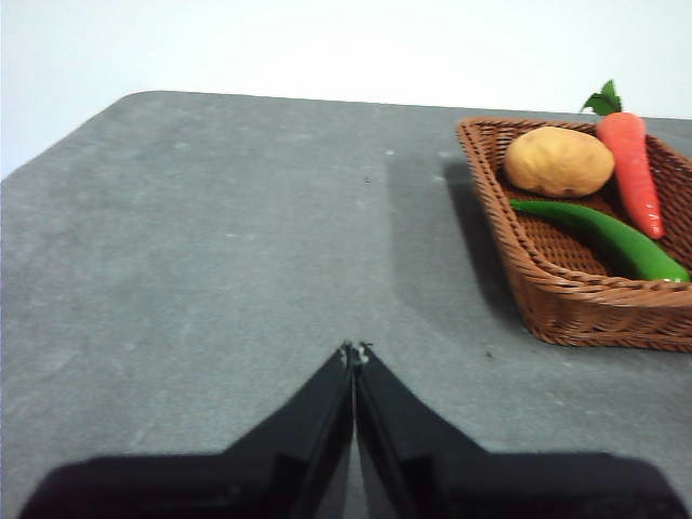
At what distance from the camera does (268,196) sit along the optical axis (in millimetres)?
457

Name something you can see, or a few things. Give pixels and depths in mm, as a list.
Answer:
- carrot [633, 174]: 427 mm
- basket [573, 297]: 255 mm
- pepper [606, 237]: 358 mm
- yellow-brown potato [559, 161]: 430 mm

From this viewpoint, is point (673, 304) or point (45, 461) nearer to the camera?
point (45, 461)

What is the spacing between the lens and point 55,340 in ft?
0.946

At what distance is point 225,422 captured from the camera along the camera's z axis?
0.812ft

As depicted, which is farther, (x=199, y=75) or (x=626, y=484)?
(x=199, y=75)

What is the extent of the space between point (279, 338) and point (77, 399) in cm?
11.0

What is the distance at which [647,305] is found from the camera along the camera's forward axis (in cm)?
25.2

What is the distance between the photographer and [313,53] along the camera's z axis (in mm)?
700

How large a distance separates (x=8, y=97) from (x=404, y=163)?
0.599 metres

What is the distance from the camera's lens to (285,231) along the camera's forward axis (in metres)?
0.406

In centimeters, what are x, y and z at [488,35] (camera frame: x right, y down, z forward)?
(18.8, -31.7, 69.4)

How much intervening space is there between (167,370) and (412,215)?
25.2cm

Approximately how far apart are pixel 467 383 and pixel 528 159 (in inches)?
9.65

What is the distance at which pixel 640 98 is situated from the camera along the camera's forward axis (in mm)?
755

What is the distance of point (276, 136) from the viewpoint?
59.3cm

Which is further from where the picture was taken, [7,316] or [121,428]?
[7,316]

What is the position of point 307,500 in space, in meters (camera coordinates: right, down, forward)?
(-0.007, 0.036, 0.074)
